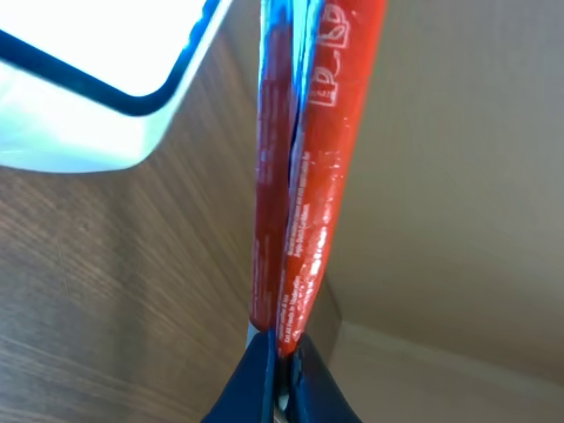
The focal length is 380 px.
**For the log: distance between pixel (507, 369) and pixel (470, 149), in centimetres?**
52.4cm

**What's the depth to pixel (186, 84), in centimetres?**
14.2cm

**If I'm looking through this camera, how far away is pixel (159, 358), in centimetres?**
26.2cm

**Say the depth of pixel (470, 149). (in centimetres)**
25.7cm

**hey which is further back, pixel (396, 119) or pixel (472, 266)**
pixel (472, 266)

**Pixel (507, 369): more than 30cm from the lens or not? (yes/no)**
yes

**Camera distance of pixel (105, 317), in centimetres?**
21.2cm

